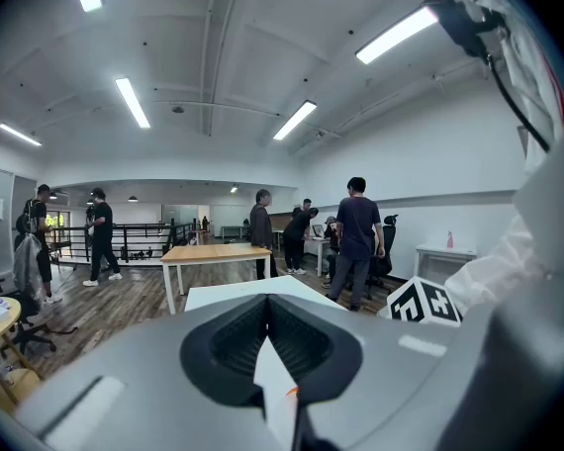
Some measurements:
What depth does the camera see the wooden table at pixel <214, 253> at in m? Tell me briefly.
Maybe 1.44 m.
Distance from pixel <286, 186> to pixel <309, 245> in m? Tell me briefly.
I'd say 1.66 m.
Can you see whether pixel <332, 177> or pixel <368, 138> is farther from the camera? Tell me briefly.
Pixel <332, 177> is the more distant one.
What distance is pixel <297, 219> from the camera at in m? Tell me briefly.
It's about 2.77 m away.
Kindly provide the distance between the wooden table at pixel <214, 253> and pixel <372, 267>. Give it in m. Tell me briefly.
About 1.98 m apart.
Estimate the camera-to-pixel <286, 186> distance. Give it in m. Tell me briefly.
Roughly 3.76 m.
